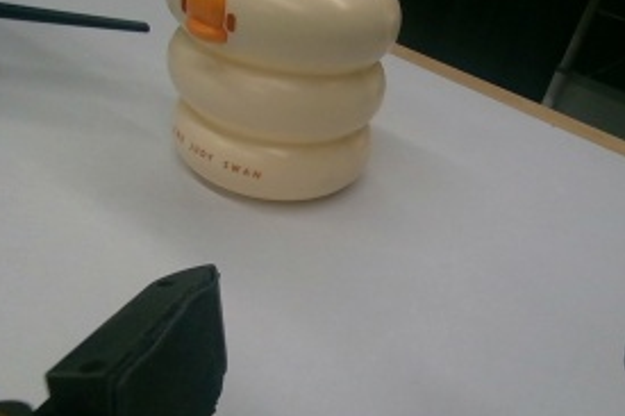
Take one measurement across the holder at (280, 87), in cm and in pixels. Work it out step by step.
Actual size ≈ 9.2 cm
Edges: (178, 93), (382, 93)
Size in the image = 382 - 178 = 204 px
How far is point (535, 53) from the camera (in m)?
1.764
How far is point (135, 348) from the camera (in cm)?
6.5
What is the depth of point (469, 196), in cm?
29.3
